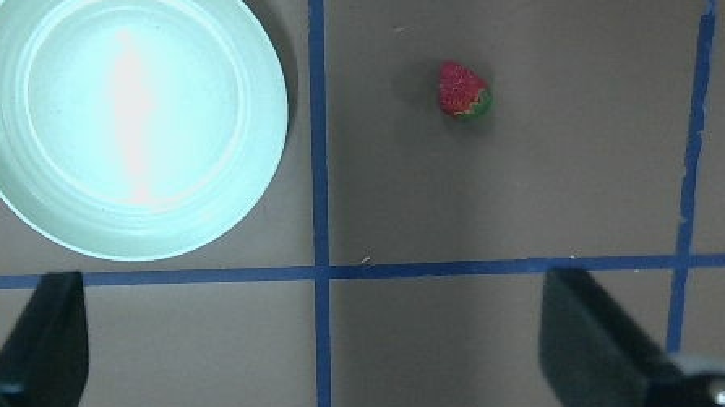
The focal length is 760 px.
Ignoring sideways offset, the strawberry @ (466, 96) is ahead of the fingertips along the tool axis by 30 centimeters.
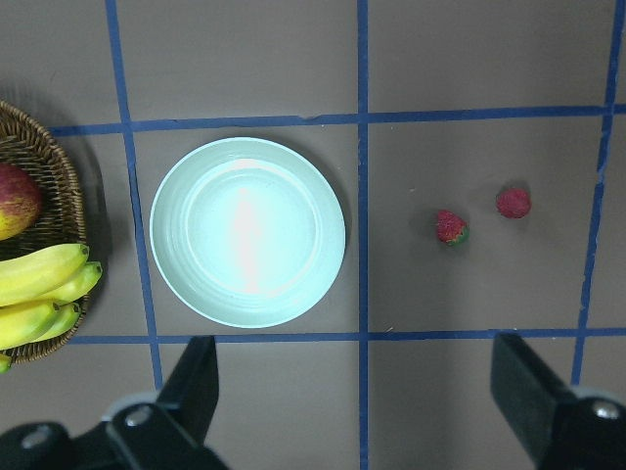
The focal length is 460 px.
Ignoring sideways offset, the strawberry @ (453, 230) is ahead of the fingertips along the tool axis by 29 centimeters.
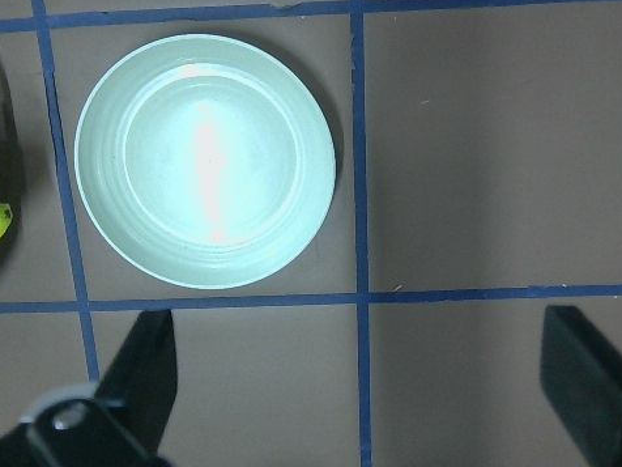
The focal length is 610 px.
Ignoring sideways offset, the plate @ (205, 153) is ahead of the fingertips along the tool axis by 32 centimeters.
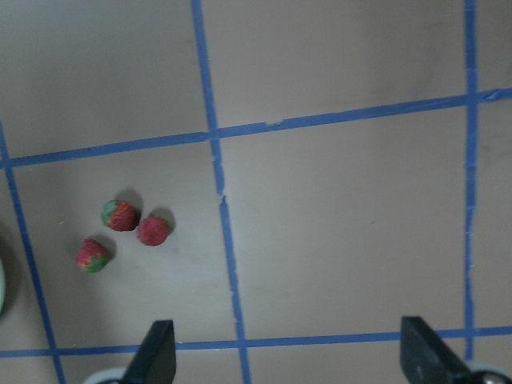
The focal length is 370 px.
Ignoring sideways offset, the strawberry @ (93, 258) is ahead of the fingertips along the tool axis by 23 centimeters.
